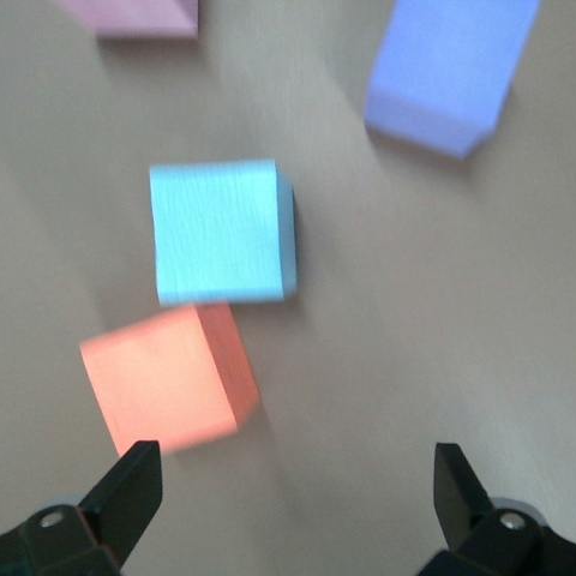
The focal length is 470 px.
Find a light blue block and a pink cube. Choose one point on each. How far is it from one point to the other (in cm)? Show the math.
Light blue block: at (449, 54), depth: about 20.6 cm
Pink cube: at (113, 18), depth: about 25.0 cm
Difference across the image: about 17.6 cm
Depth difference = 25.0 - 20.6 = 4.4 cm
Distance = sqrt(difference across the image^2 + depth difference^2) = sqrt(17.6^2 + 4.4^2) = 18.1 cm
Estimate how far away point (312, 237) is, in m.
0.27
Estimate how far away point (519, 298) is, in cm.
27.1
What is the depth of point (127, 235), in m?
0.28
